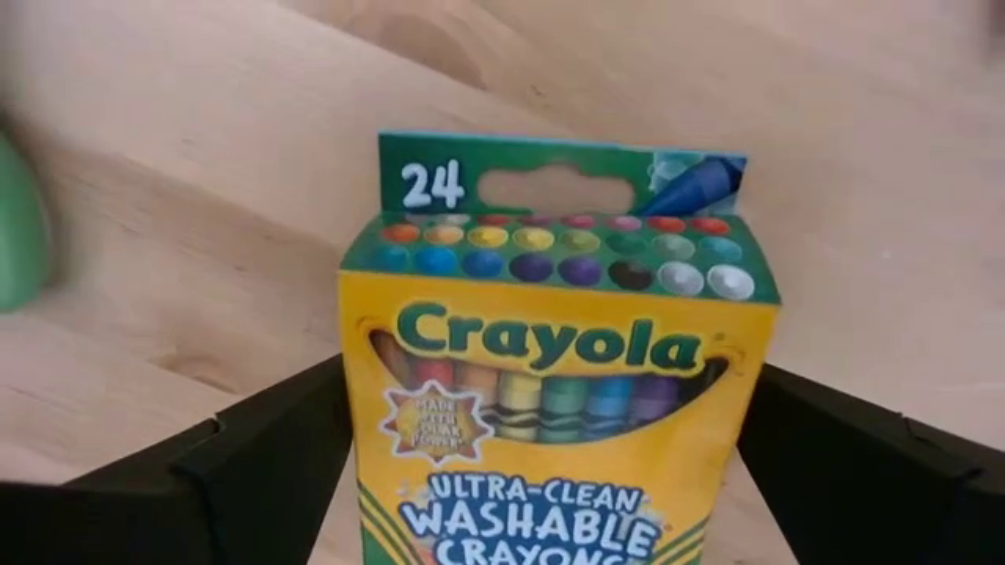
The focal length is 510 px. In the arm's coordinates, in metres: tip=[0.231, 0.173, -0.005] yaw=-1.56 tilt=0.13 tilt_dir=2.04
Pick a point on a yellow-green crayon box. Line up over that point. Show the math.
Yellow-green crayon box: pixel (558, 394)
Spot straight below the gripper: (557, 369)
Gap right in the image ~ 0.000 m
Gap up in the image ~ 0.005 m (measured in the arm's xy plane; from this camera angle, the point appears below the landing spot)
Image right, in the arm's axes = (cos(yaw), sin(yaw)) = (cos(-1.56), sin(-1.56)) = (0.011, -1.000)
Image up, in the arm's axes = (-sin(yaw), cos(yaw)) = (1.000, 0.011)
Move = gap right * image right + gap up * image up = 0.000 * (0.011, -1.000) + 0.005 * (1.000, 0.011) = (0.005, 0.000) m
New position = tip + move = (0.231, 0.173) + (0.005, 0.000) = (0.236, 0.173) m
Distance to move = sqrt(0.005**2 + 0.000**2) = 0.005 m
Lined up to begin with (within 0.02 m)? 0.005 < 0.02, so yes
